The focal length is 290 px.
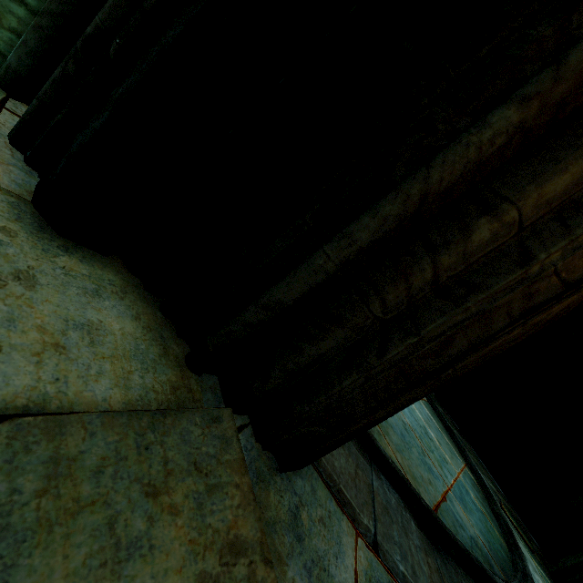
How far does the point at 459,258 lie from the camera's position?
0.97 metres

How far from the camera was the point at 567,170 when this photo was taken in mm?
868

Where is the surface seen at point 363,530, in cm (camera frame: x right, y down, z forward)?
(36, 119, 145)

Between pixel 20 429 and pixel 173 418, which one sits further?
pixel 173 418

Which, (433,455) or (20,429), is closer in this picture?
(20,429)

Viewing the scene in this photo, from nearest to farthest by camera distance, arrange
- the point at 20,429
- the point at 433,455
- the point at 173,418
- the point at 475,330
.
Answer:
the point at 20,429 < the point at 173,418 < the point at 475,330 < the point at 433,455

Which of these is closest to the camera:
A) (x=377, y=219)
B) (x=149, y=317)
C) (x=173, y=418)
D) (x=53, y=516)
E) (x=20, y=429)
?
(x=53, y=516)

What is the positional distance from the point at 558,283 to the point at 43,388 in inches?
59.5

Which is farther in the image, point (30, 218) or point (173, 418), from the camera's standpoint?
point (30, 218)

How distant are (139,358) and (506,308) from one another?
125cm

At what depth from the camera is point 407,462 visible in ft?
9.89

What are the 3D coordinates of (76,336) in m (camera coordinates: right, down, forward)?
(-0.62, 0.13, 0.83)

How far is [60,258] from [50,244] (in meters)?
0.06

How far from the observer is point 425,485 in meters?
3.01

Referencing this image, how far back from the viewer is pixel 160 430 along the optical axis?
0.75m

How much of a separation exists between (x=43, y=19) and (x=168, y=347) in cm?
147

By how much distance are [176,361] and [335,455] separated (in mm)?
1152

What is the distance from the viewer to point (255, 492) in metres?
1.04

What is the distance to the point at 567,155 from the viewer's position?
875 mm

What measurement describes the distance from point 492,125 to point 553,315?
66cm

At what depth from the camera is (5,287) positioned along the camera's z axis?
760 mm

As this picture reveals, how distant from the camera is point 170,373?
1.03 m

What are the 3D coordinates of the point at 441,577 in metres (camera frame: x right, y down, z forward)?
(0.93, 1.78, 1.82)
